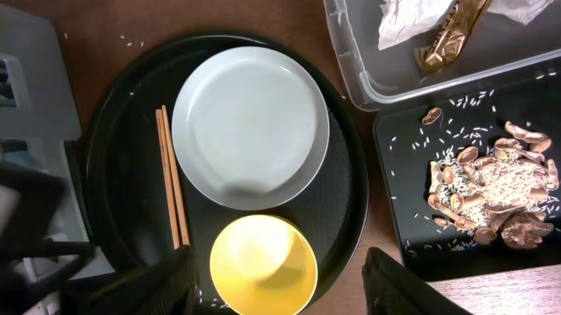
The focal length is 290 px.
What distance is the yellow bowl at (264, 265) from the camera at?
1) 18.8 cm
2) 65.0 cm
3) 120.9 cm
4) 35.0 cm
4)
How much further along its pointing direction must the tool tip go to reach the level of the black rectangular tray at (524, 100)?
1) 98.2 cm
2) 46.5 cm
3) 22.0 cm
3)
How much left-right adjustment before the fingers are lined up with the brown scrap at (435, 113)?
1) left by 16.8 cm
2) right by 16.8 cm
2)
